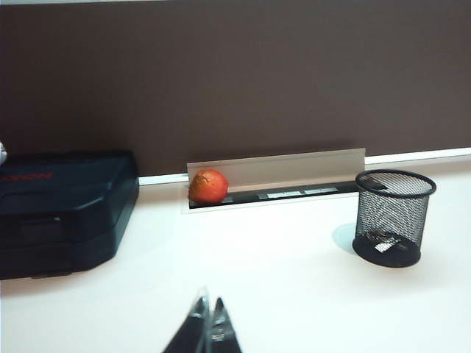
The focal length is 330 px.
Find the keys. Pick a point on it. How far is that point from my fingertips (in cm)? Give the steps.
Where the fingertips would meet: pixel (209, 311), depth: about 9.5 cm
Keys: pixel (382, 240), depth: about 41.1 cm
Ahead = object depth - fingertip depth = 41.1 - 9.5 = 31.6 cm
Right of the fingertips: about 18.1 cm
Down from the fingertips: about 3.9 cm
Distance = sqrt(ahead^2 + right^2 + down^2) = sqrt(31.6^2 + 18.1^2 + 3.9^2) = 36.6 cm
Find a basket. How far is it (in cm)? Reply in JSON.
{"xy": [391, 216], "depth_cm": 39.4}
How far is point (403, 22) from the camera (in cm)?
64.3
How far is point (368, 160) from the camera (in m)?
0.766
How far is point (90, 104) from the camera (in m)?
0.617
